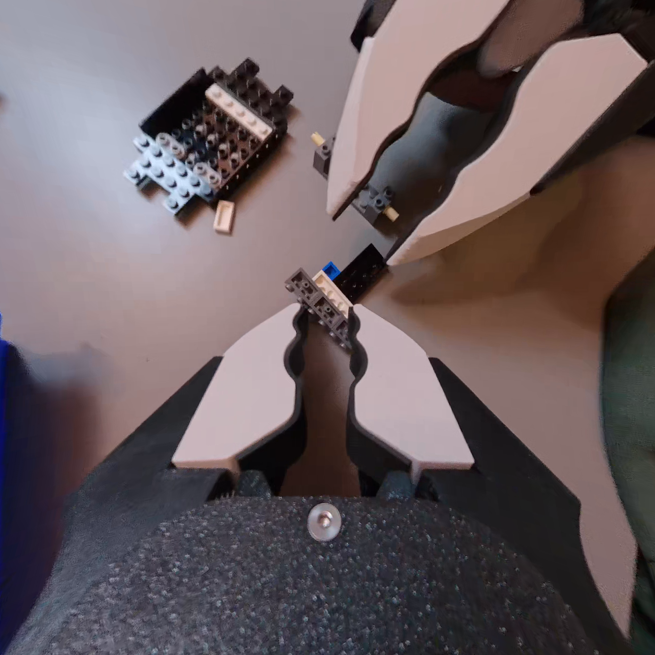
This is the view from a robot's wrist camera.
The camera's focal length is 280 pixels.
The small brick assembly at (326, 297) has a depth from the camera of 137mm.
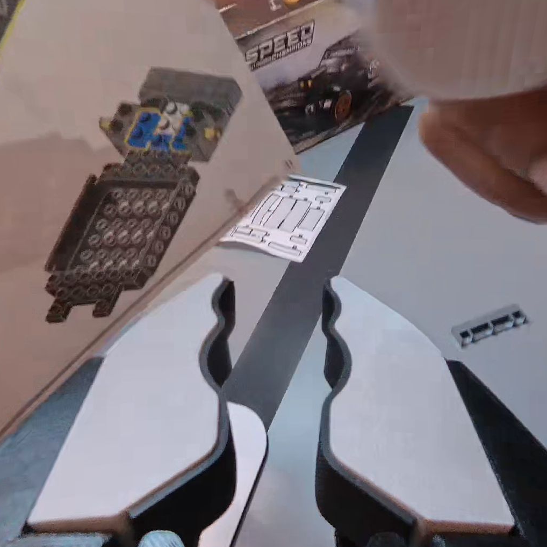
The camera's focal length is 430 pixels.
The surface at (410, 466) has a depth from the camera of 67mm.
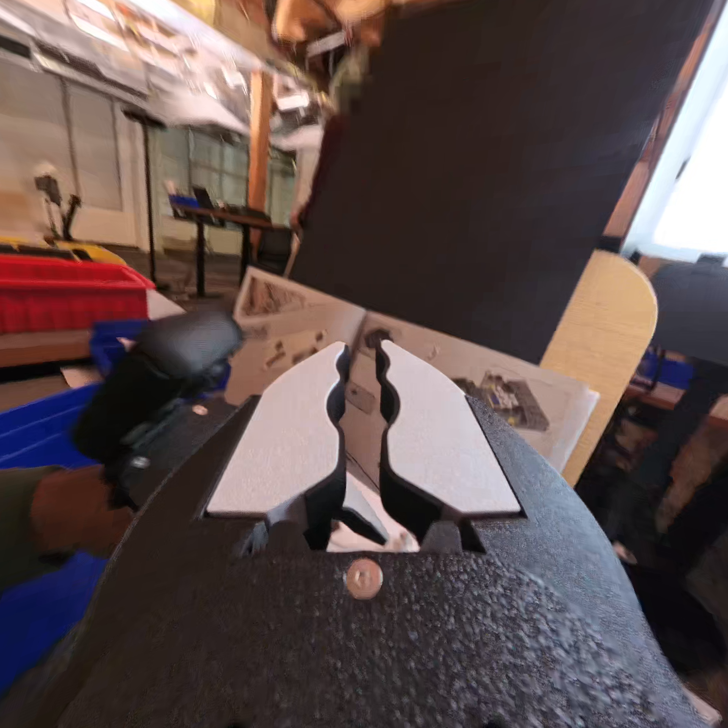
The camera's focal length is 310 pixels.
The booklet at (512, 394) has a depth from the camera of 208mm.
